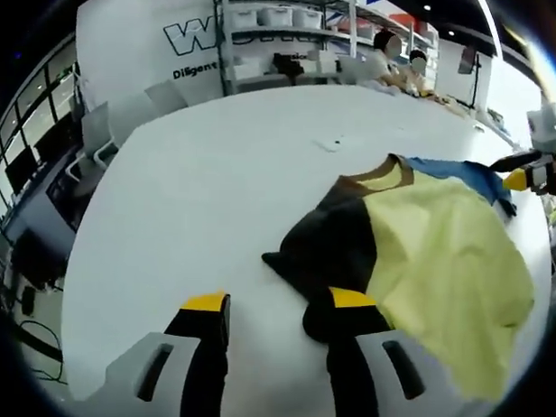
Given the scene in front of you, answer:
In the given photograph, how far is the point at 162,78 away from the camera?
59.25 inches

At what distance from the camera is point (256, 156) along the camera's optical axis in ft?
0.93

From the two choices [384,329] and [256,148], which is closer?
[384,329]

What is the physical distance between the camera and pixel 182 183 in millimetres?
249

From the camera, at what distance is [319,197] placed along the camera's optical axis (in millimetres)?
211

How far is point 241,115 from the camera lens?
17.80 inches

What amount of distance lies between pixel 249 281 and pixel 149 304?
97 millimetres

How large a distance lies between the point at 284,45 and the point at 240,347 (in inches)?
112.02

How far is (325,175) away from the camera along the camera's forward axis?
9.46 inches

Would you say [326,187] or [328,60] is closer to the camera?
[326,187]

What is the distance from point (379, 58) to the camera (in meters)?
1.03

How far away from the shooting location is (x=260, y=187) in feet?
0.75

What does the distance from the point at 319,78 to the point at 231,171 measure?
2.77 meters

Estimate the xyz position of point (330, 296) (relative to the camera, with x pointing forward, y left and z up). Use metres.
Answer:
(0.092, -0.028, -0.047)

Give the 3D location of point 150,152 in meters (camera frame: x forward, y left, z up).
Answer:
(0.349, 0.288, 0.124)

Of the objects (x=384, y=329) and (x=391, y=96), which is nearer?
(x=384, y=329)

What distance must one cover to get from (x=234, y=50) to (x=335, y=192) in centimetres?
244.2
